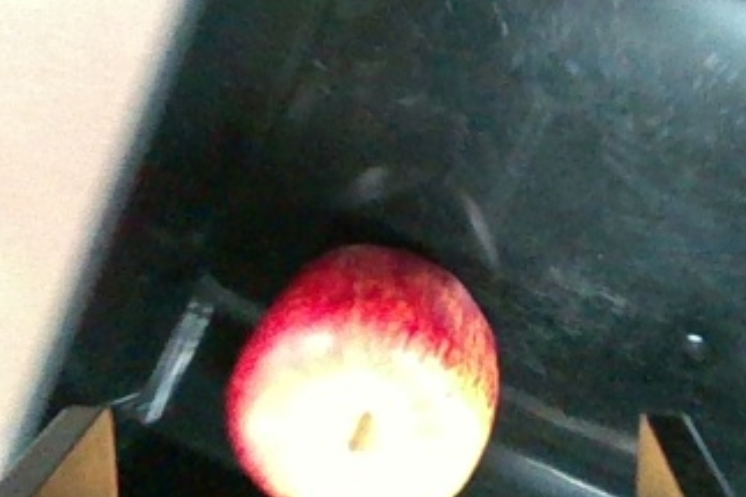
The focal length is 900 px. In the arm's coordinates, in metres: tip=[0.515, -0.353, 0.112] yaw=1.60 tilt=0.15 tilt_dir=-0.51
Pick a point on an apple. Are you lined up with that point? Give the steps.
Apple: at (366, 387)
Spot straight below the gripper: (411, 311)
Error right in the picture: about -0.010 m
Error up in the picture: about -0.015 m
Picture right, in the arm's axes = (cos(yaw), sin(yaw)) = (cos(1.60), sin(1.60)) = (-0.029, 1.000)
Picture up, in the arm's axes = (-sin(yaw), cos(yaw)) = (-1.000, -0.029)
Move = error right * picture right + error up * picture up = -0.010 * (-0.029, 1.000) + (-0.015) * (-1.000, -0.029) = (0.015, -0.010) m
Target = tip + move = (0.515, -0.353) + (0.015, -0.010) = (0.530, -0.363) m
Distance to move = sqrt(0.015^2 + (-0.010)^2) = 0.018 m
Lined up (within 0.02 m)? 0.018 < 0.02, so yes
